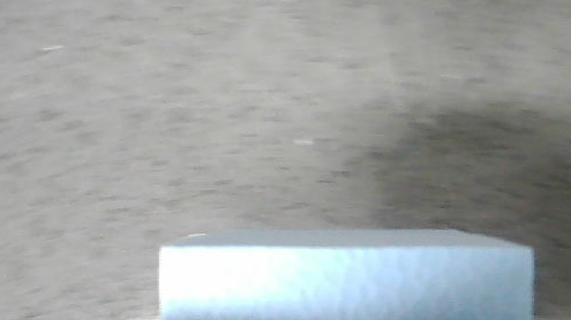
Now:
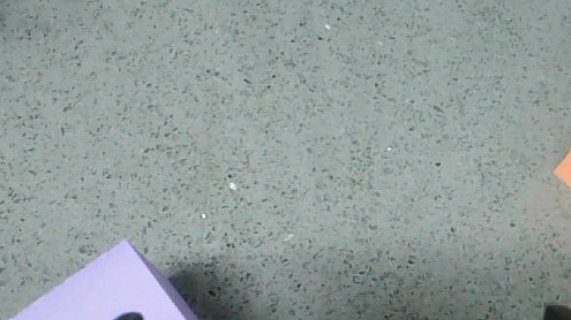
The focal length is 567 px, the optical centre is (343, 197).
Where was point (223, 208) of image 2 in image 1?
out of view
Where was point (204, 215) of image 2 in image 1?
out of view
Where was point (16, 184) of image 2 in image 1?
out of view
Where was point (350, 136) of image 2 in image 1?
out of view
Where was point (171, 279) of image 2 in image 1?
out of view
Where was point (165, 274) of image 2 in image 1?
out of view
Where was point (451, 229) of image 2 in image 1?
out of view
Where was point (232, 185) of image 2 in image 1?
out of view
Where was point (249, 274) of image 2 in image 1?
out of view
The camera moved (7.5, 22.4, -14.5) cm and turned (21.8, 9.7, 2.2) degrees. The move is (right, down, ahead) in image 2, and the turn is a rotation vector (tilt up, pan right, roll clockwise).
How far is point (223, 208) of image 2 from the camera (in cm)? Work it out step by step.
In image 1: out of view, so can't triangulate
Depth ≈ 28.5 cm
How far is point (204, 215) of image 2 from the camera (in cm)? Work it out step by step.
In image 1: out of view, so can't triangulate
Depth ≈ 28.3 cm
